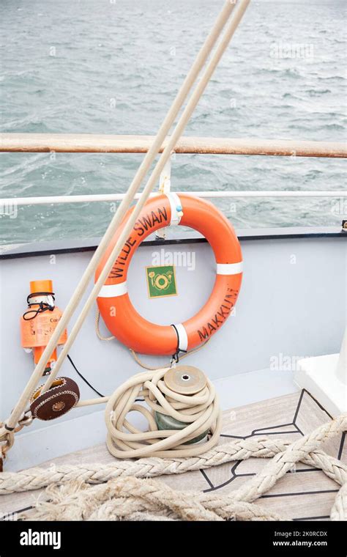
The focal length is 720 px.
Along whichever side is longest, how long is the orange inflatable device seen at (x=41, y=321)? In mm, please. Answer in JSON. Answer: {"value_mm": 400}
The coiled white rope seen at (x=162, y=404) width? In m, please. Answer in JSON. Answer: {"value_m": 0.481}
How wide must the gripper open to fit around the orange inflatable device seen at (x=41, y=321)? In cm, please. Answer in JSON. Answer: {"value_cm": 16.5}
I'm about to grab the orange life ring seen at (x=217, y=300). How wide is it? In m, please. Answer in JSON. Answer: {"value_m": 0.782}
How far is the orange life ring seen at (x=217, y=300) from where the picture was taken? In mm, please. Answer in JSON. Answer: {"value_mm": 3513}
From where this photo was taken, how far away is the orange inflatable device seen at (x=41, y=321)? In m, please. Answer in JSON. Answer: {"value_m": 3.087}
